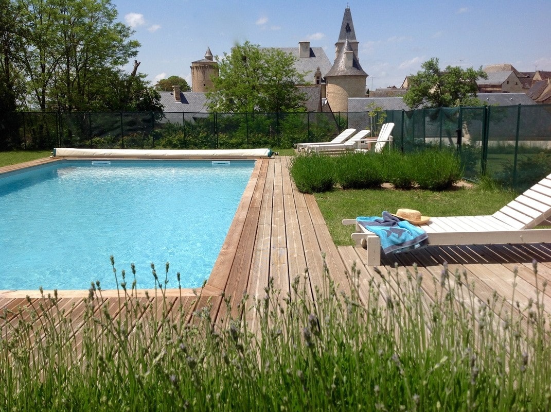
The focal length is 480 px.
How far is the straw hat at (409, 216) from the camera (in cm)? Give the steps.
Edges: (397, 209), (428, 223)
Physical span ≈ 30.3 cm
Span in the image = sqrt((428 - 397)^2 + (223 - 209)^2) = 34 px
Depth = focal length * physical span / span in the image = 480 * 30.3 / 34 = 427.8 cm
